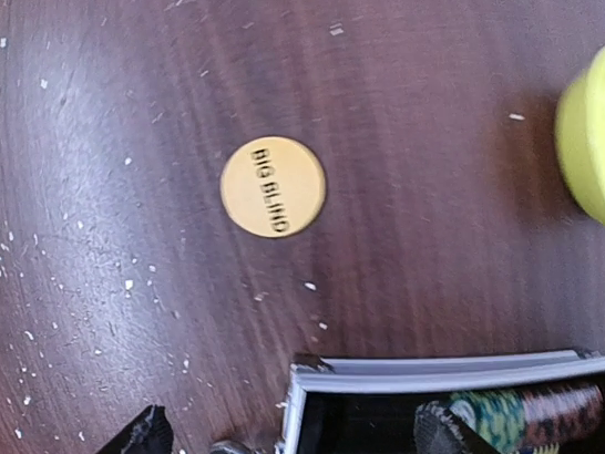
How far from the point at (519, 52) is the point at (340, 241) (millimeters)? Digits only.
161

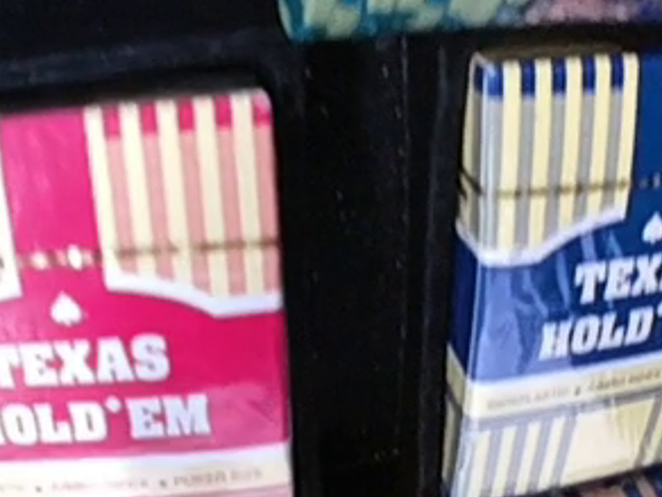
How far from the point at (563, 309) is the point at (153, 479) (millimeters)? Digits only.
76

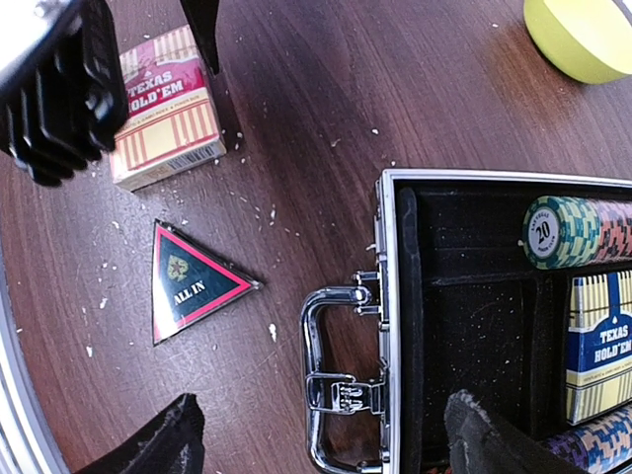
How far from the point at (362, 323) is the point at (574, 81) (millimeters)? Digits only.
257

